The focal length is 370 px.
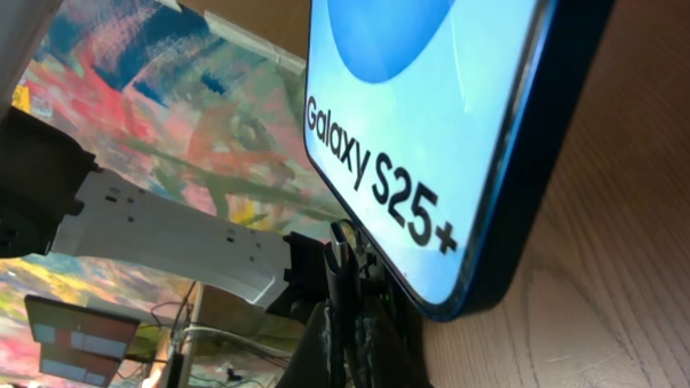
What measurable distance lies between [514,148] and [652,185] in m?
0.313

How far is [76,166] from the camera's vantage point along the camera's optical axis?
29.1cm

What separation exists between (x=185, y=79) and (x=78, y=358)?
1525mm

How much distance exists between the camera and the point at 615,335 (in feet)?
0.858

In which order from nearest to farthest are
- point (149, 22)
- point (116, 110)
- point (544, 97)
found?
point (544, 97), point (149, 22), point (116, 110)

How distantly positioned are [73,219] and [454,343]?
356 millimetres

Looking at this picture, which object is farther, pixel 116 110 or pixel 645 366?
pixel 116 110

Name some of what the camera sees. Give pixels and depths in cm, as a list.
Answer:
- backdrop (136, 94): 87.1 cm

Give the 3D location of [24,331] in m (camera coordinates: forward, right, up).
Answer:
(1.782, -1.580, -0.677)

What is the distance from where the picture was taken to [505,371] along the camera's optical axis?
0.321 meters

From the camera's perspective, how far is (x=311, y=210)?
3.996 feet

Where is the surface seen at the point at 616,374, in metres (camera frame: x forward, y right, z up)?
(0.254, 0.185, -0.123)

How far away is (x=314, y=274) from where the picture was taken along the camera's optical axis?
1.284 ft

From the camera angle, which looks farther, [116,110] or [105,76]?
[116,110]

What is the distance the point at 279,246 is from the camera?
38.7 centimetres

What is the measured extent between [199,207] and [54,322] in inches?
31.20

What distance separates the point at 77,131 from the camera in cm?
94.5

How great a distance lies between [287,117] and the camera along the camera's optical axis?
3.100 feet
